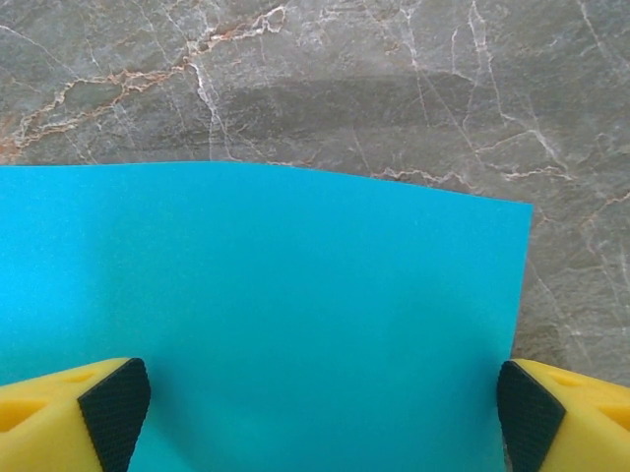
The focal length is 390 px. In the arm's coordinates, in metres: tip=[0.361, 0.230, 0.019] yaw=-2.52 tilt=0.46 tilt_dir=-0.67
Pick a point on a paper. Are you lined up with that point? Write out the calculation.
Paper: at (318, 319)
Going straight down, the gripper lands at: (322, 372)
Error right in the picture ≈ 0.000 m
Error up in the picture ≈ 0.014 m
Picture right, in the arm's axes = (cos(yaw), sin(yaw)) = (cos(-2.52), sin(-2.52)) = (-0.813, -0.582)
Picture up, in the arm's axes = (-sin(yaw), cos(yaw)) = (0.582, -0.813)
Move = error right * picture right + error up * picture up = 0.000 * (-0.813, -0.582) + 0.014 * (0.582, -0.813) = (0.008, -0.011) m
Target = tip + move = (0.361, 0.230) + (0.008, -0.011) = (0.369, 0.219) m
Distance to move = sqrt(0.008^2 + (-0.011)^2) = 0.014 m
Lined up (within 0.02 m)? 0.014 < 0.02, so yes
